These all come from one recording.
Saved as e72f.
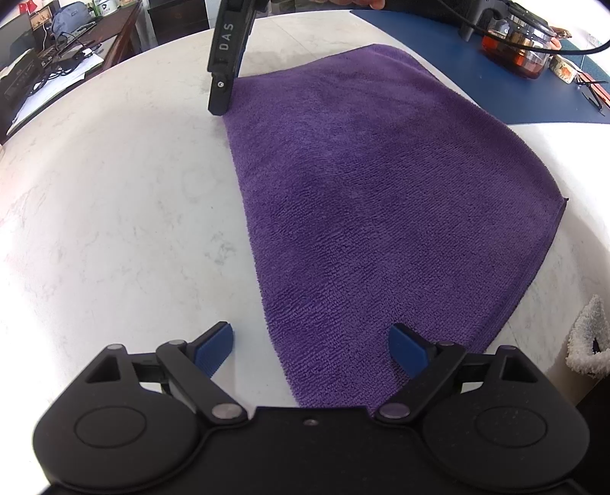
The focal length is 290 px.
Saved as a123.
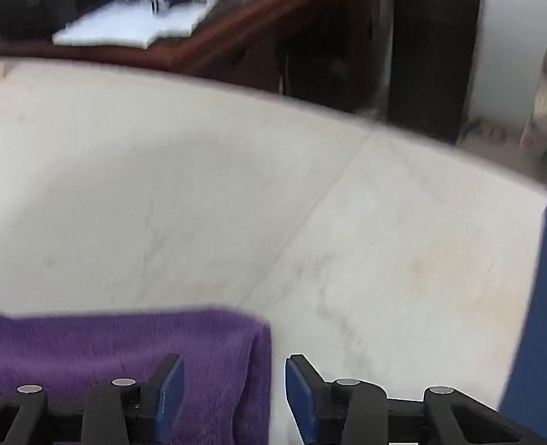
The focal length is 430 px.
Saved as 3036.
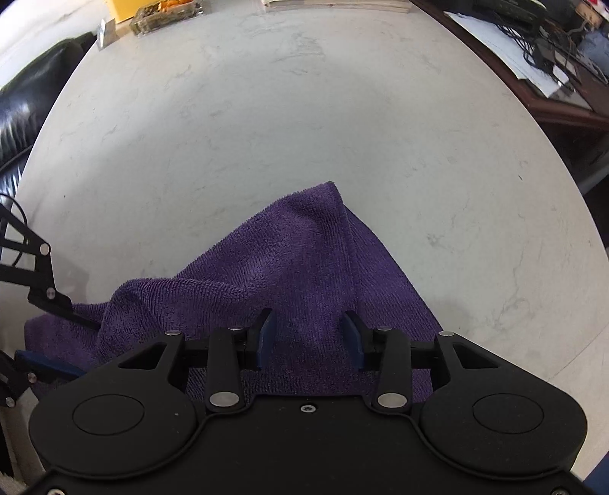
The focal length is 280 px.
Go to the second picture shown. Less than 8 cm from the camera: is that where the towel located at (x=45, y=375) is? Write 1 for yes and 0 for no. 0
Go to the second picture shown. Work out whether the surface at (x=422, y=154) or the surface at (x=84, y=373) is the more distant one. surface at (x=422, y=154)
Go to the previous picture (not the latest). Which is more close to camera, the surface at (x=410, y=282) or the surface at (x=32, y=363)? surface at (x=32, y=363)
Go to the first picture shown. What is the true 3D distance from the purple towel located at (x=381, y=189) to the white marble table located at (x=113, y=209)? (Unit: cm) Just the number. 20.7
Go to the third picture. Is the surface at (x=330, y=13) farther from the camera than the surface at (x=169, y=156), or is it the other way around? surface at (x=330, y=13)
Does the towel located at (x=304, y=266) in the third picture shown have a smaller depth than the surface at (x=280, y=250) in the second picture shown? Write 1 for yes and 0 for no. 1
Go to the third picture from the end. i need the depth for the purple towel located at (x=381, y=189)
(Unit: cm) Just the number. 18.1
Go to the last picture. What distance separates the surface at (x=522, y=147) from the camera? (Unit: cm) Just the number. 23.8
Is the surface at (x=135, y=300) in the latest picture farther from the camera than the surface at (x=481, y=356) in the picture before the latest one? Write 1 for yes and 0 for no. 0
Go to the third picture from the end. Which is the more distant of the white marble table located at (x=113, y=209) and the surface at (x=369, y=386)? white marble table located at (x=113, y=209)
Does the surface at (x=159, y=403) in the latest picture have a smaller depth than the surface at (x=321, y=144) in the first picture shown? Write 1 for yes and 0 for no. 1
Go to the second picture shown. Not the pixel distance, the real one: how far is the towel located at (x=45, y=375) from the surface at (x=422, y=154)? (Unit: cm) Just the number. 31.2
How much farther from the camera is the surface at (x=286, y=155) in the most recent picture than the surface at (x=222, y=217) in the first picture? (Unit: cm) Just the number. 3.5
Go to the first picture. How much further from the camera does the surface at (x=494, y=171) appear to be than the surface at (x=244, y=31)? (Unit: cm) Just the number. 5.1
